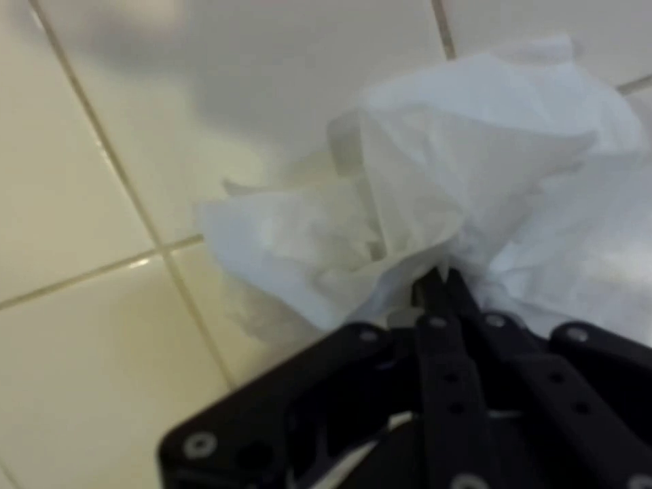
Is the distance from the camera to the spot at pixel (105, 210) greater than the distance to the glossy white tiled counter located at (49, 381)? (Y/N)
N
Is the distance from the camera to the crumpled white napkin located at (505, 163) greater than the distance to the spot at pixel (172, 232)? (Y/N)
N
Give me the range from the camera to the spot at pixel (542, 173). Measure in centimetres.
14.8 cm
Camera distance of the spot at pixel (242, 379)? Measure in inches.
7.6 in
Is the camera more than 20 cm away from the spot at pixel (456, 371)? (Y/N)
N
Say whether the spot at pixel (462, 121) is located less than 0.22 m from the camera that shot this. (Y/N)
Y
